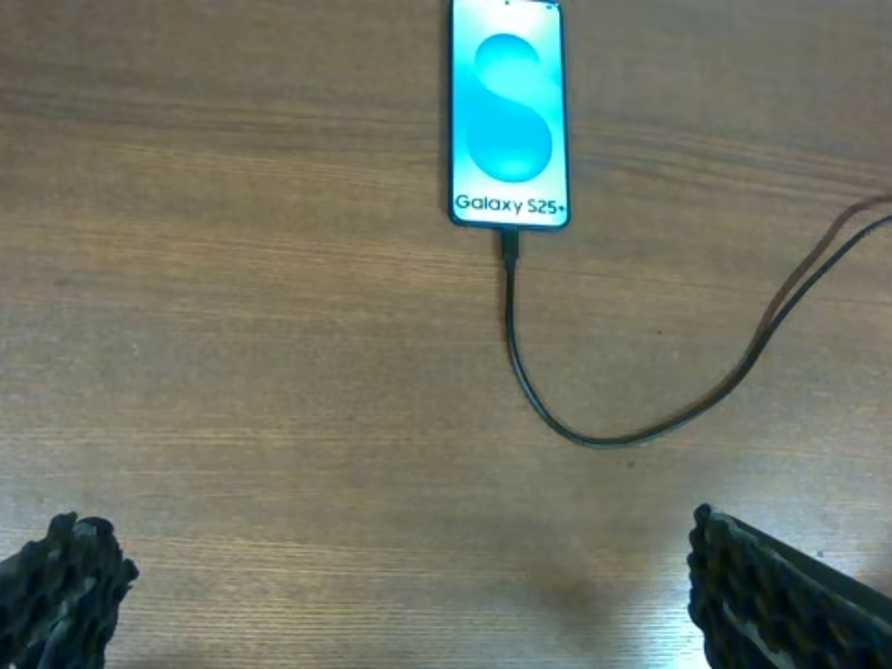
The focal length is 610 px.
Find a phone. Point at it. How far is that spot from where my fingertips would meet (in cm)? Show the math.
Where the fingertips would meet: pixel (405, 549), depth ≈ 9.5 cm
Phone: pixel (511, 192), depth ≈ 36.9 cm
Ahead = object depth − fingertip depth = 36.9 − 9.5 = 27.4 cm
Right of the fingertips ≈ 6.2 cm
Down from the fingertips ≈ -12.2 cm
Distance = √(ahead² + right² + down²) = √(27.4² + 6.2² + (-12.2)²) = 30.6 cm
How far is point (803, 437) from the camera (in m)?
0.384
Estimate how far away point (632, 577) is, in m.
0.351
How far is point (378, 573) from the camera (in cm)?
32.8
